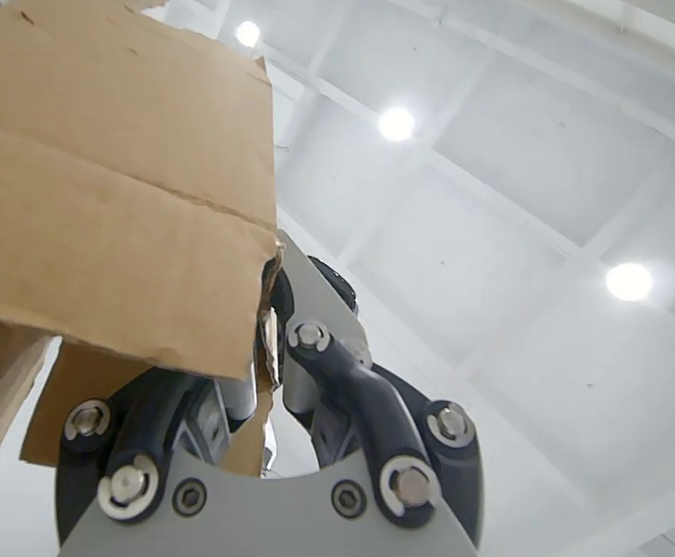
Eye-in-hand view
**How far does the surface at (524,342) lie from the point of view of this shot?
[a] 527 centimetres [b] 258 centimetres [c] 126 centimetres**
[a] 527 centimetres

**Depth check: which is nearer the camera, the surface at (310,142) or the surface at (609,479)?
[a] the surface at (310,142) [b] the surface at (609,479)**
[b] the surface at (609,479)

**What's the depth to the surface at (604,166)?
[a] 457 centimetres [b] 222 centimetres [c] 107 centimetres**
[a] 457 centimetres

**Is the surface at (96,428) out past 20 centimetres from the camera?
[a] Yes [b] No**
[b] No

